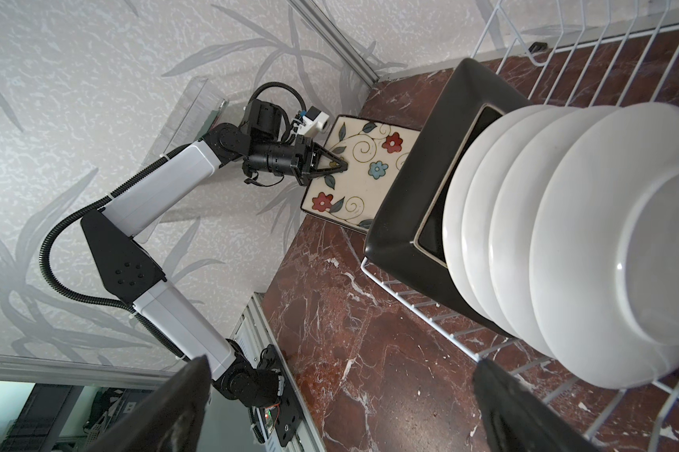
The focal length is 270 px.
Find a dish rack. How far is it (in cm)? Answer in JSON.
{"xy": [573, 40], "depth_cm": 40.5}
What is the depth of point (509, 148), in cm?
21.3
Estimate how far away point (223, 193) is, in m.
0.729
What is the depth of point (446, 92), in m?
0.243
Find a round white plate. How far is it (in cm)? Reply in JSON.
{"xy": [628, 249], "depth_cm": 16.6}
